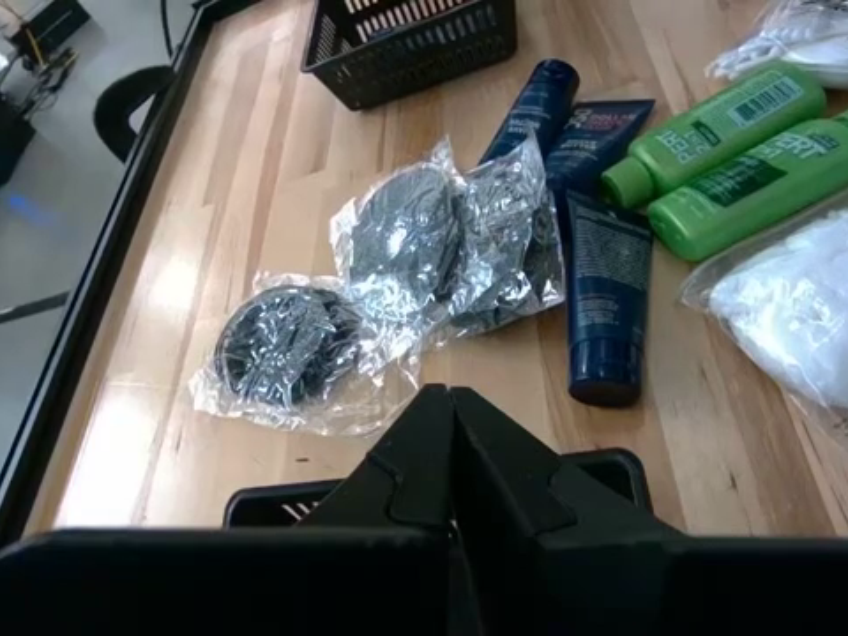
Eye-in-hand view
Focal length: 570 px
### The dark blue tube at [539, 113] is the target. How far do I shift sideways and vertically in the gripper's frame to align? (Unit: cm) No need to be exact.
7 right / 6 up

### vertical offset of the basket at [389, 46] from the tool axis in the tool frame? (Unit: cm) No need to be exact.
10 up

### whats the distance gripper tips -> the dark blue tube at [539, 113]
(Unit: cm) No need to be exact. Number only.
26

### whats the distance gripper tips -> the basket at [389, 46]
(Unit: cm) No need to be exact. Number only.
34

